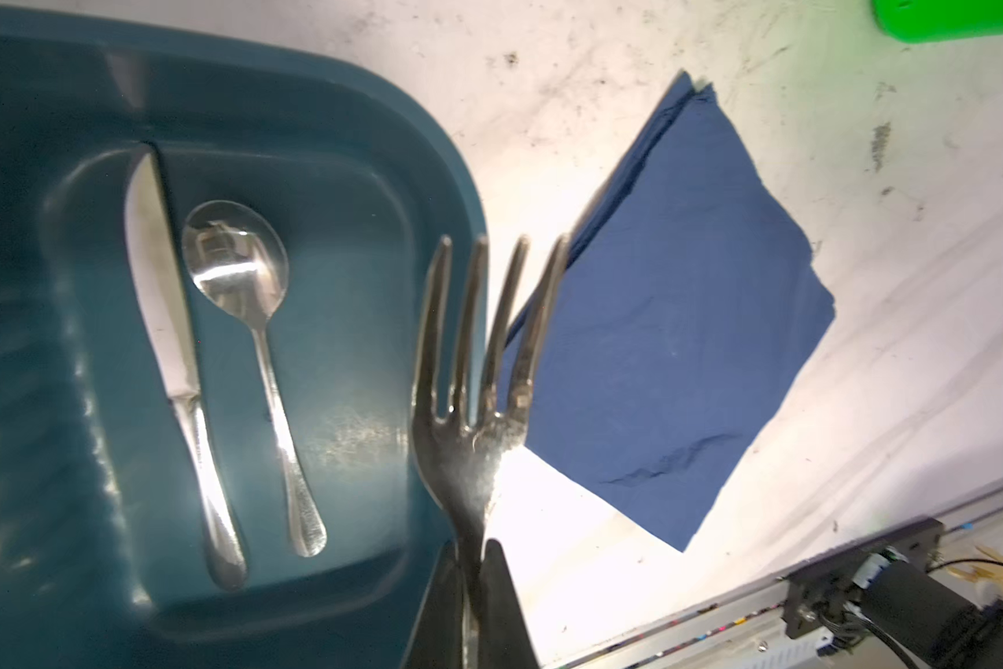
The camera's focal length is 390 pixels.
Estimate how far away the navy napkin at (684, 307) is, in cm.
22.2
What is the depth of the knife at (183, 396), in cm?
16.3
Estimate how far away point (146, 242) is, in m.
0.153
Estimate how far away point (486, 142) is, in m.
0.181
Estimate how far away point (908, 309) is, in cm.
30.5
